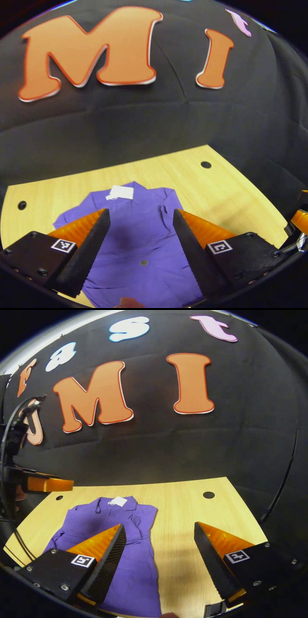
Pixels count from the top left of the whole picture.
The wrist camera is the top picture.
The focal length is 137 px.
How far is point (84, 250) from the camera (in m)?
0.07
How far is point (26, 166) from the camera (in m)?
0.42
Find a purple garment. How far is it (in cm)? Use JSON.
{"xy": [143, 239], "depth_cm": 34.0}
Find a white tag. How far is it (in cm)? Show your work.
Position in the image: (121, 192)
Edges: (109, 192), (134, 192)
Size in the image = 134 - 109 = 25 px
Physical size: about 9.4 cm
Depth = focal length * physical size / size in the image = 137 * 9.4 / 25 = 51.5 cm
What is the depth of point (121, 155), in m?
0.57
